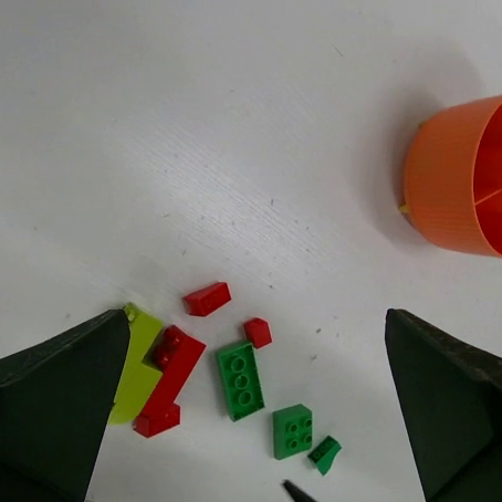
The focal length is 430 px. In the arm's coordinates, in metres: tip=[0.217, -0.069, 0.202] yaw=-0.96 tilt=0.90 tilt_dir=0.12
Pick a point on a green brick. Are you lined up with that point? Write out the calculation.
Green brick: pixel (291, 422)
Going straight down, the gripper lands at: (128, 266)
Offset right in the image ≈ 0.133 m
Offset up in the image ≈ -0.149 m
Image right, in the arm's axes = (cos(yaw), sin(yaw)) = (cos(-0.96), sin(-0.96)) = (0.574, -0.819)
Image up, in the arm's axes = (-sin(yaw), cos(yaw)) = (0.819, 0.574)
Move = offset right * image right + offset up * image up = 0.133 * (0.574, -0.819) + (-0.149) * (0.819, 0.574) = (-0.046, -0.194) m
Target = tip + move = (0.217, -0.069) + (-0.046, -0.194) = (0.171, -0.263) m
Length of the move = sqrt((-0.046)^2 + (-0.194)^2) = 0.199 m
Lined up (within 0.02 m)? 0.199 >= 0.02, so no
